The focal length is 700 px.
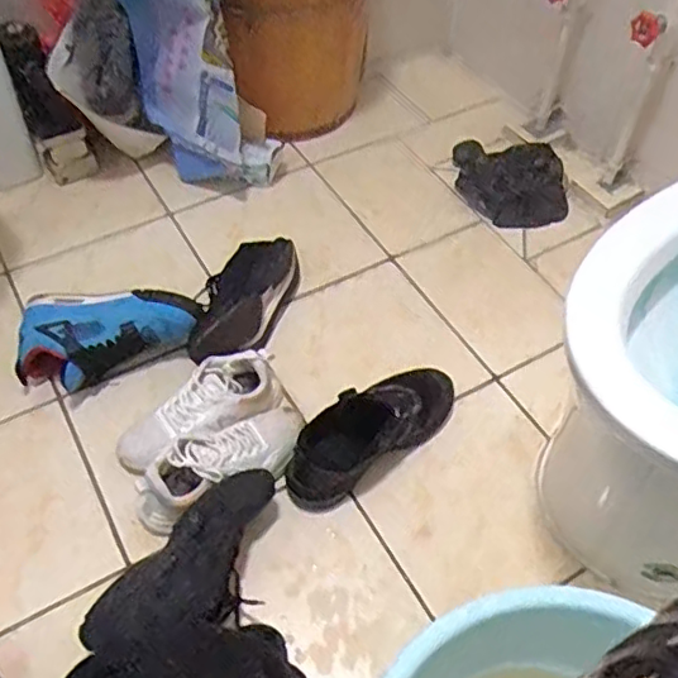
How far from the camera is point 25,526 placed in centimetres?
99.7

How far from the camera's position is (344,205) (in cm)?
135.0

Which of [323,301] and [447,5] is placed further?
[447,5]

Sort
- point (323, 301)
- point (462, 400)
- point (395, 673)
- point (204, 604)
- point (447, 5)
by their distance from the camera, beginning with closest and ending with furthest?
1. point (395, 673)
2. point (204, 604)
3. point (462, 400)
4. point (323, 301)
5. point (447, 5)

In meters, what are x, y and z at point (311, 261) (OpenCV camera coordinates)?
(-0.048, -0.139, 1.251)

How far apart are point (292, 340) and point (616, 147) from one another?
69.6cm

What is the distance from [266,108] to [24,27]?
1.459ft

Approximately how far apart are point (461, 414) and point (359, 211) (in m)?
0.466

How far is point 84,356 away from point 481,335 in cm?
62.9

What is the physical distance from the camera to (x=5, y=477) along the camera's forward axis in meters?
1.064

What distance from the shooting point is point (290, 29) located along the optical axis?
3.987 feet

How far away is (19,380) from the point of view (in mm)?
1112

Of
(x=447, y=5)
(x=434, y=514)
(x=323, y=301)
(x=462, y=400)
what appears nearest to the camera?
(x=434, y=514)

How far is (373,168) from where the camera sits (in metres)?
1.420

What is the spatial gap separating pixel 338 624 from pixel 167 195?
0.855 metres

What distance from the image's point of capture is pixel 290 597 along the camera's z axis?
0.913 metres

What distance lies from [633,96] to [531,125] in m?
0.269

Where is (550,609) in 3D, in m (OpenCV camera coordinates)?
(0.231, 0.294, 0.763)

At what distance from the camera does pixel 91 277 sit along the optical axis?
1275 millimetres

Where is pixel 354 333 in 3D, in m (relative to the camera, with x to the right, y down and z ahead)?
(0.026, -0.010, 1.171)

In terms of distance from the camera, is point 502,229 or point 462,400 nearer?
point 462,400

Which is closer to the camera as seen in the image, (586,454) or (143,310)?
(586,454)

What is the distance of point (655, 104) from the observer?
1.198 metres
